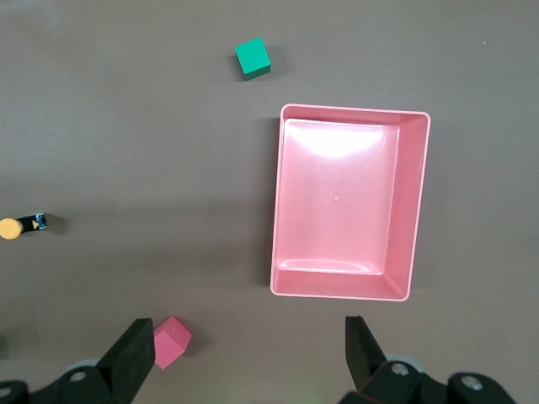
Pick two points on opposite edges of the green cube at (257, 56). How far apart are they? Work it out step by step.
True span ≈ 5.1 cm
Edges: (240, 63), (267, 53)
Span in the image = √((267 − 240)² + (63 − 53)²) = 29 px
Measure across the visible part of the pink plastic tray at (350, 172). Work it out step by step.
True span ≈ 25.5 cm
Edges: (276, 199), (418, 207)
Span in the image = √((418 − 276)² + (207 − 199)²) = 142 px
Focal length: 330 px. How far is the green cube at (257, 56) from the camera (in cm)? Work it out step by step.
Depth = focal length × true span / span in the image = 330 × 5.1 / 29 = 58.0 cm
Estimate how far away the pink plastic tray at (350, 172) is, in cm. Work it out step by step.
Depth = focal length × true span / span in the image = 330 × 25.5 / 142 = 59.3 cm
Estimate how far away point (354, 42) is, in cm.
60.0
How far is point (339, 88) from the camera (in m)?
0.613
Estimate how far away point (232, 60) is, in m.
0.607
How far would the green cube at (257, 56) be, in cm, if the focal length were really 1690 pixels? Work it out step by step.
Depth = focal length × true span / span in the image = 1690 × 5.1 / 29 = 297.2 cm
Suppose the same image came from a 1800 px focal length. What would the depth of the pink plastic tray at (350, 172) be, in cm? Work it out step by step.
Depth = focal length × true span / span in the image = 1800 × 25.5 / 142 = 323.2 cm
